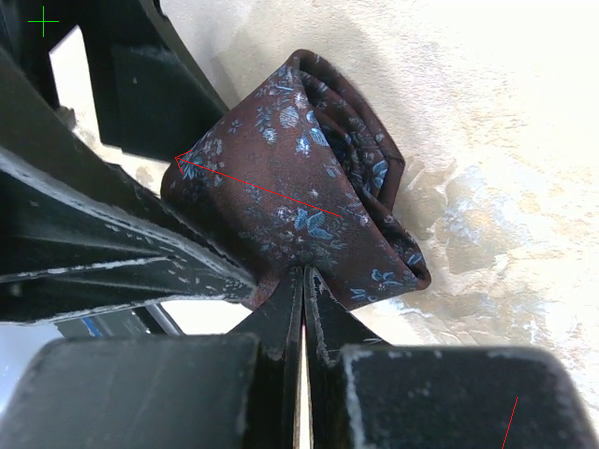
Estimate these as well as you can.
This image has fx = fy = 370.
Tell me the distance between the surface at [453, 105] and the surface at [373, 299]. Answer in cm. Around 7.8 centimetres.
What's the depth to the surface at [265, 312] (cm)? Estimated at 9.7 centimetres.
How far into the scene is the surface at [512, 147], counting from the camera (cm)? Somewhere near 13.0 centimetres.
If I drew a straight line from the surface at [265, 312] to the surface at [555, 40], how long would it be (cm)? Roughly 12.3 centimetres.
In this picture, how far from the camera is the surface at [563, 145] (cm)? Its depth is about 12.2 centimetres.
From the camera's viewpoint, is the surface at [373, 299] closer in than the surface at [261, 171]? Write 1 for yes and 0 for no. 0
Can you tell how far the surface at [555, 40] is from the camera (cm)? Depth: 11.5 centimetres.
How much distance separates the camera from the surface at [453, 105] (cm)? That's 13.5 centimetres.
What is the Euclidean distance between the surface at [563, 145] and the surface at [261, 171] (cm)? 10.1 centimetres
